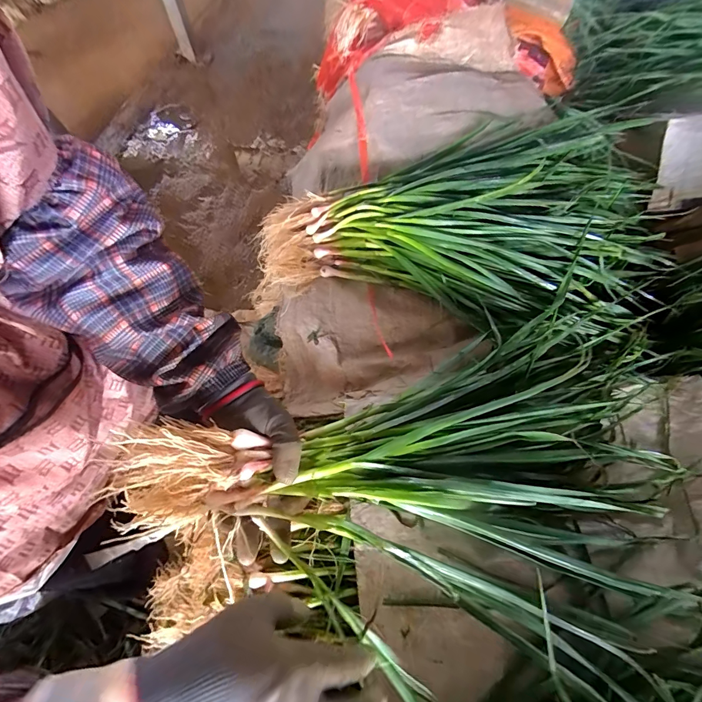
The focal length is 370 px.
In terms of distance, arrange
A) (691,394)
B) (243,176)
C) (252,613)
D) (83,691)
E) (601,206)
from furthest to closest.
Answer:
1. (243,176)
2. (601,206)
3. (691,394)
4. (252,613)
5. (83,691)

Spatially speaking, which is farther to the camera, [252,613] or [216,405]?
[216,405]

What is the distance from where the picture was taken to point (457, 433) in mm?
397

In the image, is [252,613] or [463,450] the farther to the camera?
[463,450]

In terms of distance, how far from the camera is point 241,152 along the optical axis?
74.20 inches

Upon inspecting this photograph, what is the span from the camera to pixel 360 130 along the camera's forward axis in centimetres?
70.1

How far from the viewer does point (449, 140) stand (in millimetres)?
654

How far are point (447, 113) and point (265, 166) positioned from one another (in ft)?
4.759

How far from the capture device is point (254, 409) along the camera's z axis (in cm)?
34.1

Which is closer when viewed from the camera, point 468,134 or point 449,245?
point 449,245

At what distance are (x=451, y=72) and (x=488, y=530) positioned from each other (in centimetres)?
80.9

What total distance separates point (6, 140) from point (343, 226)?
0.455 m

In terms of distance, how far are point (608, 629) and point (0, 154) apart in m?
0.589

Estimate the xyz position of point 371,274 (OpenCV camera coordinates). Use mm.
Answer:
(35, -126, 614)

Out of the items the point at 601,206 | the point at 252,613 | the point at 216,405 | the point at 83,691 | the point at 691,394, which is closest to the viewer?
the point at 83,691

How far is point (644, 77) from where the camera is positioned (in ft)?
2.358

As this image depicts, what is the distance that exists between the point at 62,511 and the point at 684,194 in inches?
44.01

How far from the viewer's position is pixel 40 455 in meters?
0.390

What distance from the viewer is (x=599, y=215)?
0.581 meters

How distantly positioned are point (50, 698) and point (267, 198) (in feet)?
5.512

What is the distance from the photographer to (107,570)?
0.727 meters

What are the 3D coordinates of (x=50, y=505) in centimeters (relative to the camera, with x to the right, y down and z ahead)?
(-37.1, 19.1, 45.6)

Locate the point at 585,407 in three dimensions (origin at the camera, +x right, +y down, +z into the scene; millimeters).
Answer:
(290, 70, 456)
